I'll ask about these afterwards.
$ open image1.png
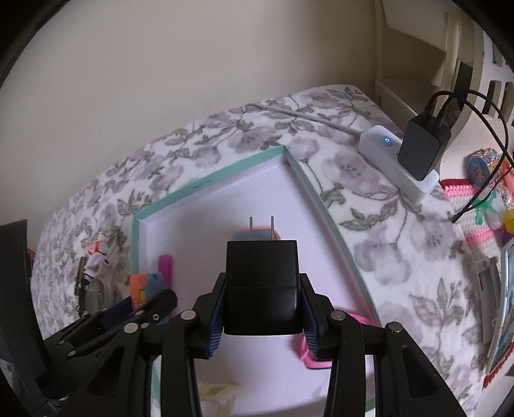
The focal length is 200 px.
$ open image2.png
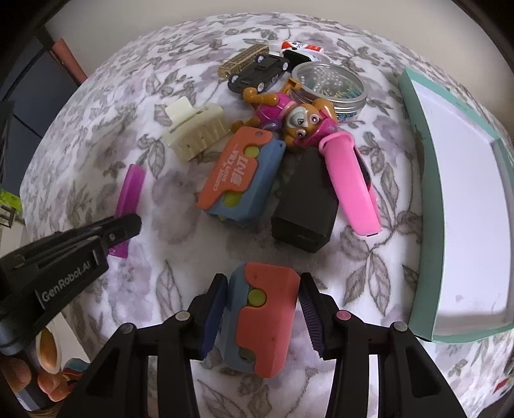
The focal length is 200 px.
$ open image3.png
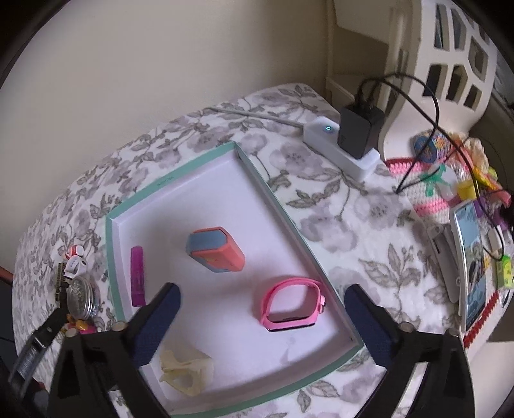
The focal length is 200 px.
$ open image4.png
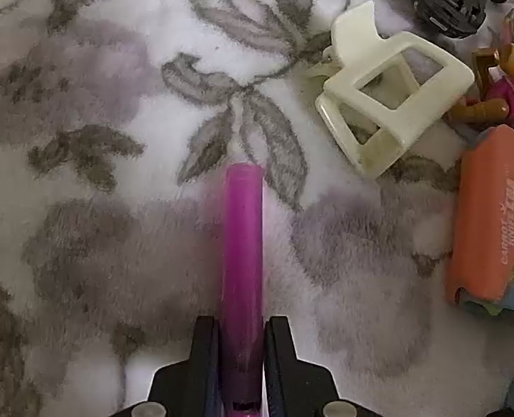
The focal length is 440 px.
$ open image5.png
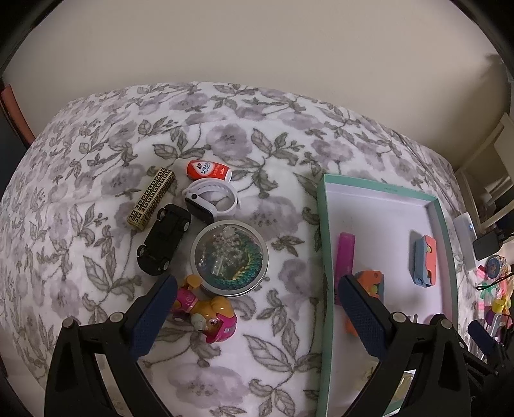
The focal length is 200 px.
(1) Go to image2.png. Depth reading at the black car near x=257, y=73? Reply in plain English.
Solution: Around 5.8 in.
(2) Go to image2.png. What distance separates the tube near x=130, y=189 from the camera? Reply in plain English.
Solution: 5.4 in.
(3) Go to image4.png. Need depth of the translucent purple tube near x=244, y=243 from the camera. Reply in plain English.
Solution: The depth is 4.6 in.
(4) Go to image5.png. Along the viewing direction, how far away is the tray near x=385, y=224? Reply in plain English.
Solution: The tray near x=385, y=224 sits about 8.8 in away.
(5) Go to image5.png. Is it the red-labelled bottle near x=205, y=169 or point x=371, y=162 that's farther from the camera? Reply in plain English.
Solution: That would be point x=371, y=162.
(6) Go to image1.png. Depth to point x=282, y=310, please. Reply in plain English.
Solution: Around 3.6 in.
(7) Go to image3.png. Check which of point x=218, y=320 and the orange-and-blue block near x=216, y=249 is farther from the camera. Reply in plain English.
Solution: Point x=218, y=320, by depth.
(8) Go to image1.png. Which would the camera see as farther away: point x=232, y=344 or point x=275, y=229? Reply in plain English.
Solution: point x=275, y=229
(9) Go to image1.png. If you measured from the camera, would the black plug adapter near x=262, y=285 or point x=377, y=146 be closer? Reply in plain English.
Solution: The black plug adapter near x=262, y=285 is the nearer one.
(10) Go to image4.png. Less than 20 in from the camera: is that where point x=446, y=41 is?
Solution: Yes
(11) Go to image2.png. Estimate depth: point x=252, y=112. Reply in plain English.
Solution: It's about 6.3 in away.
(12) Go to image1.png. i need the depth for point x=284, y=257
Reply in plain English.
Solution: 4.0 in.
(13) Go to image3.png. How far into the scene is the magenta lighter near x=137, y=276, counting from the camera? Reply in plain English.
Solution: The camera is 8.2 in from the magenta lighter near x=137, y=276.
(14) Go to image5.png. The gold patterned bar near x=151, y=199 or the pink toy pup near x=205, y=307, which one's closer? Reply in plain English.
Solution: the pink toy pup
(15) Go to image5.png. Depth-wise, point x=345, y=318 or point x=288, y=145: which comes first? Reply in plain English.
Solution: That's point x=345, y=318.
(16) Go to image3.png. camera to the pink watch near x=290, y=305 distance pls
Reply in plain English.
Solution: The pink watch near x=290, y=305 sits about 7.3 in away.
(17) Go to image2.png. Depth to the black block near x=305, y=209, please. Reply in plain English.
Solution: Its depth is about 3.7 in.
